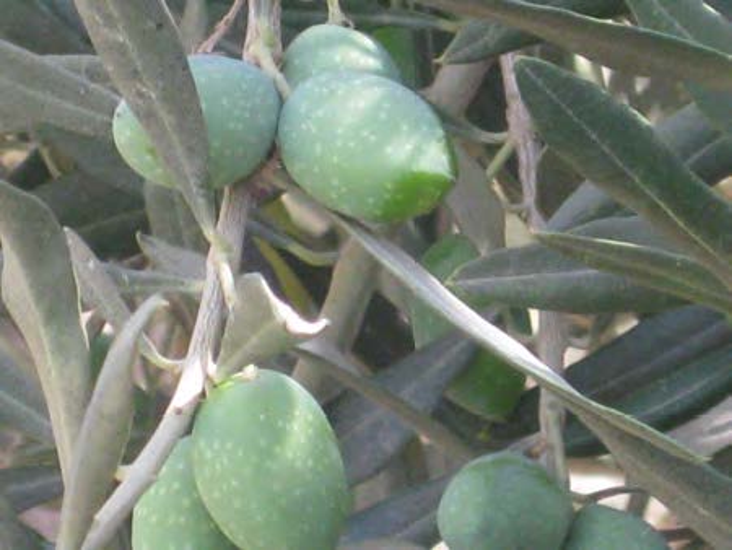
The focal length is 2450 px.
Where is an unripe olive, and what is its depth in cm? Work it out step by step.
Position in the image: (365, 147)
Endpoints: (285, 106), (449, 187)
Span in the image = √((449 − 285)² + (187 − 106)²) = 183 px
True span ≈ 2.2 cm
Distance from the camera = focal length × true span ÷ span in the image = 2450 × 2.2 ÷ 183 = 29.5 cm
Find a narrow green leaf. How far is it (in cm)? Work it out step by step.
Position in the image: (495, 336)
Endpoints: (335, 218), (697, 459)
Span in the image = √((697 − 335)² + (459 − 218)²) = 435 px
True span ≈ 5.3 cm
Distance from the camera = focal length × true span ÷ span in the image = 2450 × 5.3 ÷ 435 = 29.9 cm
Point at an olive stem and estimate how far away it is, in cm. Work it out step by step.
Position in the image: (547, 321)
Endpoints: (511, 54), (563, 484)
Span in the image = √((563 − 511)² + (484 − 54)²) = 433 px
True span ≈ 6.2 cm
Distance from the camera = focal length × true span ÷ span in the image = 2450 × 6.2 ÷ 433 = 35.1 cm
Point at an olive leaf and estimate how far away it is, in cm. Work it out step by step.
Position in the image: (384, 425)
Endpoints: (344, 461), (459, 337)
Span in the image = √((459 − 344)² + (461 − 337)²) = 169 px
True span ≈ 2.6 cm
Distance from the camera = focal length × true span ÷ span in the image = 2450 × 2.6 ÷ 169 = 37.7 cm
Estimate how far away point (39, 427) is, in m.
0.369
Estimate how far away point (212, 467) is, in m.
0.283
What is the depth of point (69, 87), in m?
0.345
